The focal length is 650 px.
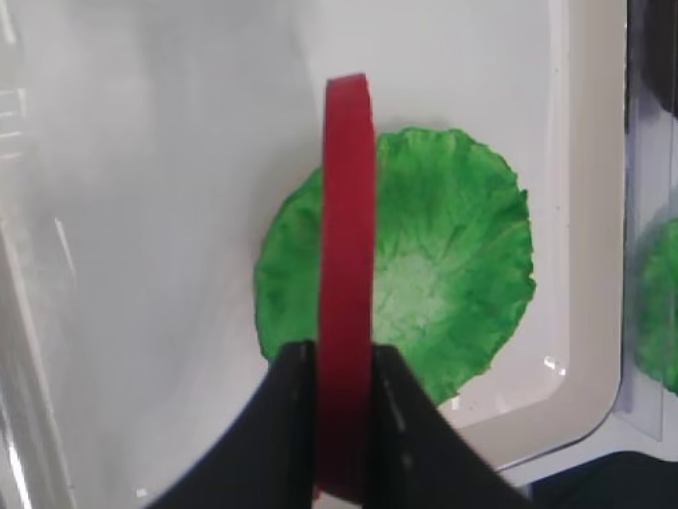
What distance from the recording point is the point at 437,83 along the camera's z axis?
0.260m

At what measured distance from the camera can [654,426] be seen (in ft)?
1.069

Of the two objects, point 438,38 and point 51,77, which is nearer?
point 51,77

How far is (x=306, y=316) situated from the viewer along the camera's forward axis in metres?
0.243

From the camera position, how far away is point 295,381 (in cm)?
10.1

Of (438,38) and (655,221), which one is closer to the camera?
(438,38)

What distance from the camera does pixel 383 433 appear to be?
90mm

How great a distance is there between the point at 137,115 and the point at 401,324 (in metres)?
0.127

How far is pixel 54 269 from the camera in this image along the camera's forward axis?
0.230 m

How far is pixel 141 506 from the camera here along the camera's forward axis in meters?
0.266

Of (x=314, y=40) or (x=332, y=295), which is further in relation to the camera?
(x=314, y=40)

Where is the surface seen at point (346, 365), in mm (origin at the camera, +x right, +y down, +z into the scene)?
(1, 16, 99)

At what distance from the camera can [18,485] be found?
0.797 feet

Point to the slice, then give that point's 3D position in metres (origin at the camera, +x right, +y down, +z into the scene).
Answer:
[347,224], at (0.001, -0.005, 0.100)

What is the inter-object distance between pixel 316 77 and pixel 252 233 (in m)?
0.064

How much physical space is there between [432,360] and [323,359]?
18.1 cm

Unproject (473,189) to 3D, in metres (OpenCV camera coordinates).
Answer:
(0.053, -0.026, 0.257)

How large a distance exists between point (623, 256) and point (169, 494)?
263 millimetres

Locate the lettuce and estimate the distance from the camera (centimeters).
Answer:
(440, 263), 26.2 centimeters
